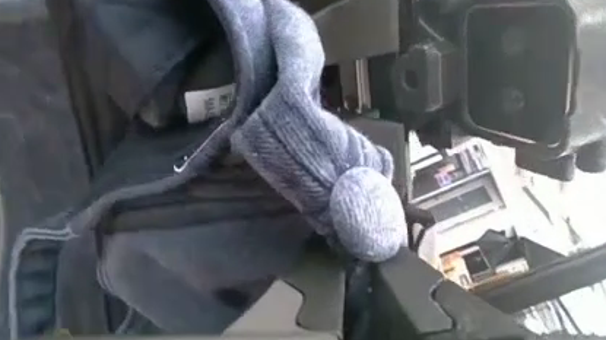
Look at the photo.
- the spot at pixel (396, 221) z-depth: 9.0 cm
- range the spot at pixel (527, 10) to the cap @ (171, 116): 10.6 cm
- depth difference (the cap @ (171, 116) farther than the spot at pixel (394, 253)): 4.0 cm
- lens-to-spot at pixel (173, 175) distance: 11.9 cm
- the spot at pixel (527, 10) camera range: 13.5 cm
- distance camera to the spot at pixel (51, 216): 15.2 cm
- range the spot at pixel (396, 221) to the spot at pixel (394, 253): 0.7 cm
